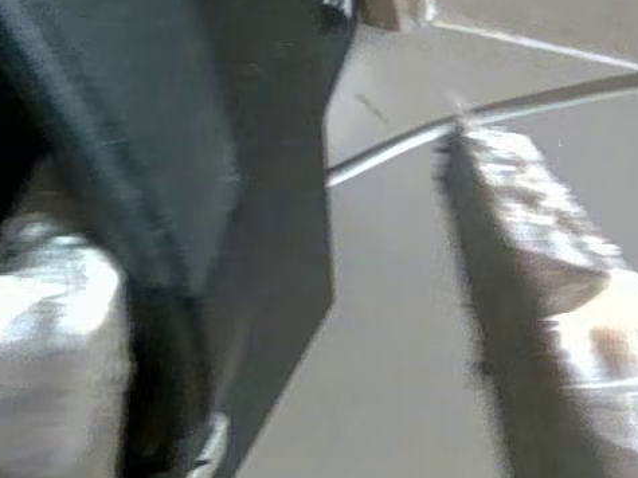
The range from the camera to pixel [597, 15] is 52.3 centimeters.
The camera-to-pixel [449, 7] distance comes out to 56.8 centimeters.
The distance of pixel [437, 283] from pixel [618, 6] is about 19.2 centimeters.
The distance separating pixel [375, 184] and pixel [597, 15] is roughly 16.3 centimeters.
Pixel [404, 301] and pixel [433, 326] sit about 2.1 centimeters from each other.
